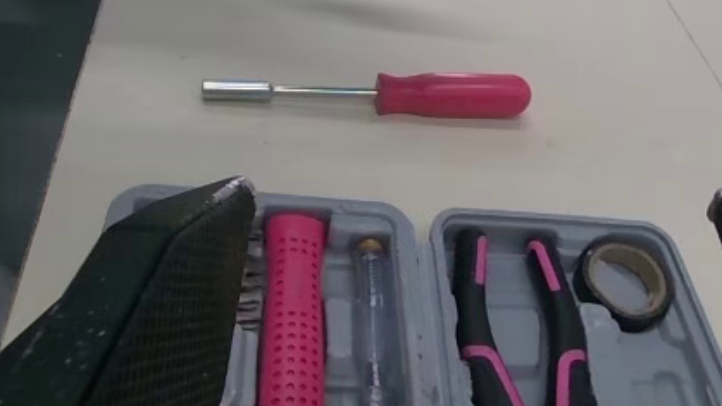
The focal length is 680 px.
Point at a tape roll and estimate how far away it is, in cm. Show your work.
Location: (610, 248)
Edge pixels: (582, 253), (666, 313)
Size in pixels = sqrt((666 - 582)^2 + (313 - 253)^2) = 103 px
Actual size ≈ 4.3 cm
Depth = focal length * actual size / size in pixels = 680 * 4.3 / 103 = 28.4 cm
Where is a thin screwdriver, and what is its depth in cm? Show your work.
Location: (429, 93)
Edge pixels: (202, 96), (529, 96)
Size in pixels = 529 - 202 = 327 px
Actual size ≈ 17.1 cm
Depth = focal length * actual size / size in pixels = 680 * 17.1 / 327 = 35.6 cm
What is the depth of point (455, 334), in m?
0.26
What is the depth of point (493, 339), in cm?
26.2
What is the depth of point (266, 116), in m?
0.34
